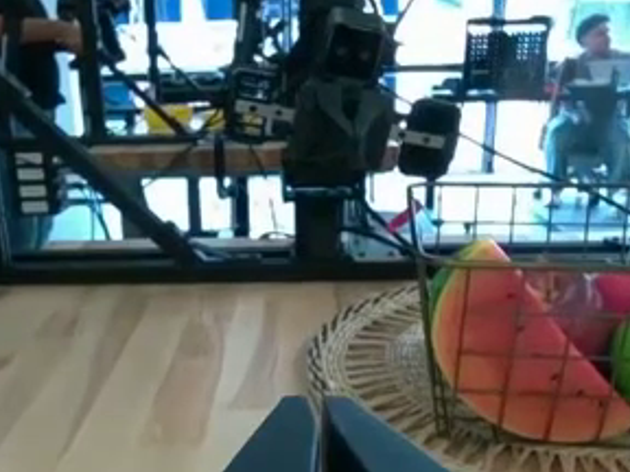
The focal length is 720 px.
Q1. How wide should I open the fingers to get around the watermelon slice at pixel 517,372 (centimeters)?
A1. 6.6 cm

